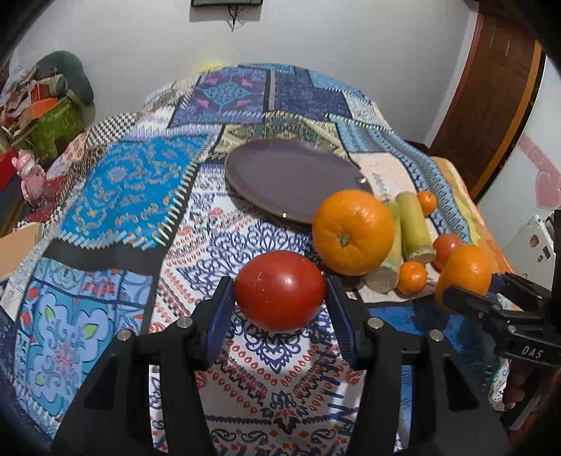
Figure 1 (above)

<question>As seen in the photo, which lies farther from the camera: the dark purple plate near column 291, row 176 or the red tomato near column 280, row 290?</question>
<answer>the dark purple plate</answer>
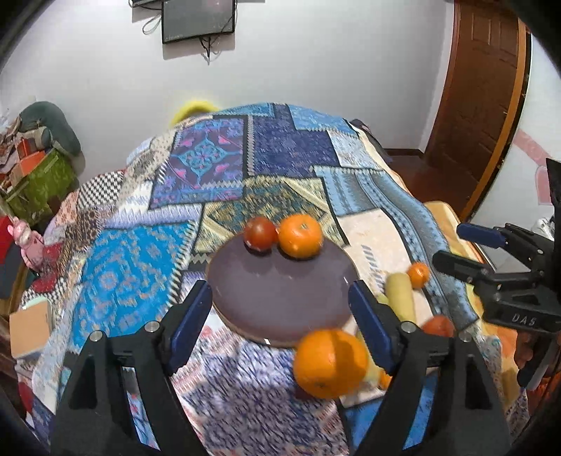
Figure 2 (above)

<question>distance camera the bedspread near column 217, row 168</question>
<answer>about 17.1 in</answer>
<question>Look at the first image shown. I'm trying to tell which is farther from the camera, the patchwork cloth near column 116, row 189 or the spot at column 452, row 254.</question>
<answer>the patchwork cloth near column 116, row 189</answer>
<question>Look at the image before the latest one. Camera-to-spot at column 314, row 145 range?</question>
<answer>about 12.8 in</answer>
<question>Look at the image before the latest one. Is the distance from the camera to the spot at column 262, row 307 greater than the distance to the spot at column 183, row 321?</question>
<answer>yes</answer>
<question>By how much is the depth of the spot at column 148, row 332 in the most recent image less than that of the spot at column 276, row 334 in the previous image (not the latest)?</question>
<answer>2.7 in</answer>
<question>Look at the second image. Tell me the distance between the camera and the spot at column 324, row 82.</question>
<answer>about 47.1 in</answer>
